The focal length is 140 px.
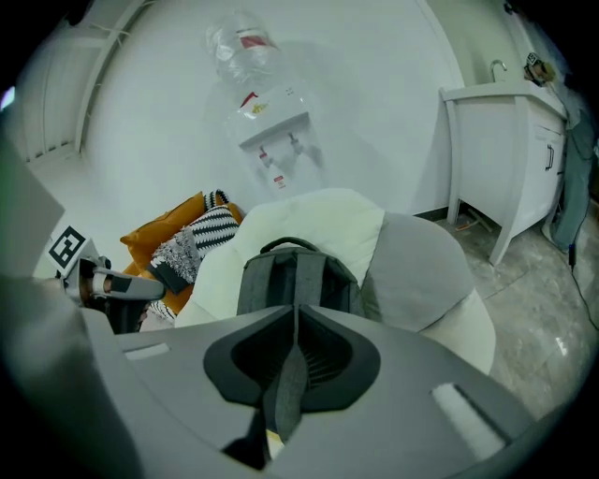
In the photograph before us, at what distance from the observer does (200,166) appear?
2.429 feet

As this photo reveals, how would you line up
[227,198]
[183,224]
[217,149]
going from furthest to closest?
[227,198]
[217,149]
[183,224]

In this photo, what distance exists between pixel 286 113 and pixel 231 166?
0.55m

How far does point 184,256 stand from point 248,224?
31.0 centimetres

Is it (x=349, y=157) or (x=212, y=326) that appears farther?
(x=349, y=157)

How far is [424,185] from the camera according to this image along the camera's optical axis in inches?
24.93

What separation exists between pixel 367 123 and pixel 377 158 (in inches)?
7.23

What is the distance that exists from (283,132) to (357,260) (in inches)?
16.60

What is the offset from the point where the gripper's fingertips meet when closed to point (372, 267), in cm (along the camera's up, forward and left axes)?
(-1.9, 20.2, -17.7)

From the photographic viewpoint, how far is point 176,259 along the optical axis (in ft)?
1.40

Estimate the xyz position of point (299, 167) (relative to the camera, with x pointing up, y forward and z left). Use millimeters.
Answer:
(233, 446, 1)

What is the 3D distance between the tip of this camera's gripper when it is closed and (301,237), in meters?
0.26

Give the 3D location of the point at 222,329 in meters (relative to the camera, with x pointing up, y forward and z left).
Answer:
(-0.052, 0.065, 0.044)

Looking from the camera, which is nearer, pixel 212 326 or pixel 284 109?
pixel 212 326

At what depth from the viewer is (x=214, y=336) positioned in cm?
5.8

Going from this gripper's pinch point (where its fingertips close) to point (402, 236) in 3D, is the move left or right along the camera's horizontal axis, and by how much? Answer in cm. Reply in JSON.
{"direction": "right", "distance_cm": 23.0}

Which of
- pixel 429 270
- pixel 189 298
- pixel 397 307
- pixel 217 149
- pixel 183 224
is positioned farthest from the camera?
pixel 217 149

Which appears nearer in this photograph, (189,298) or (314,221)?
(314,221)

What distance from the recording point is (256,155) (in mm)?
420

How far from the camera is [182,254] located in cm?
45.1

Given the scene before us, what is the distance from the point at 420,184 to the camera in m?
0.64

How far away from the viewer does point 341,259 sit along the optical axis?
12.93 inches

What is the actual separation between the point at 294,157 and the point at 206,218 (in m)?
0.52

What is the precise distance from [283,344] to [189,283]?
55.7 cm

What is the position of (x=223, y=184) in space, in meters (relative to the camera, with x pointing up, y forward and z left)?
(0.334, 0.805, 0.492)

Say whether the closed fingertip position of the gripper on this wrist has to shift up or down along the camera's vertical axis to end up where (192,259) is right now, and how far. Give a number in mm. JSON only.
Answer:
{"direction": "down", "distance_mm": 37}

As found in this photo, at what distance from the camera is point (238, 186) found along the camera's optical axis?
0.80 meters
